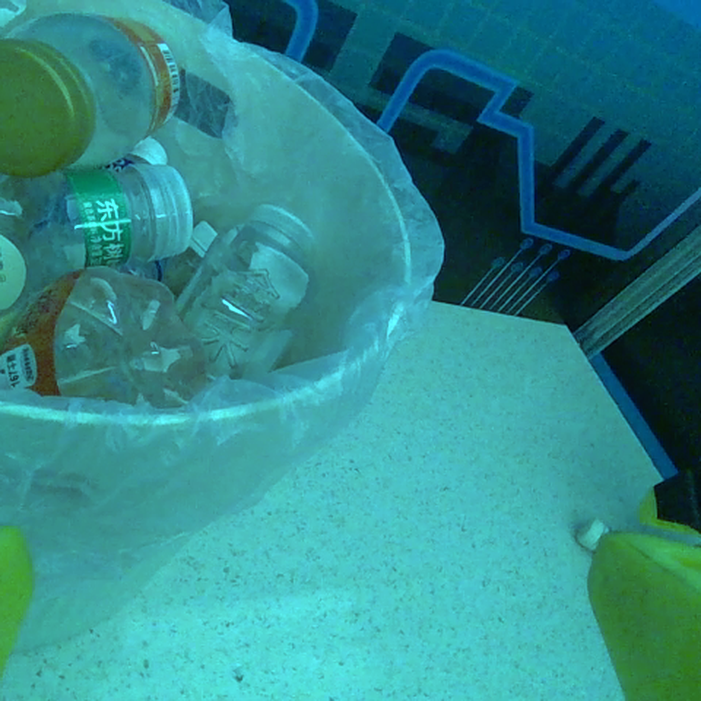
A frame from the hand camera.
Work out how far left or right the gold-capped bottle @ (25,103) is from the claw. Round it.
left 0.09m
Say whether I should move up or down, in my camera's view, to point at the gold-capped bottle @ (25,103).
up
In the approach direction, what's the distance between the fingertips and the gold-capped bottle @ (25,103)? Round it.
0.12m
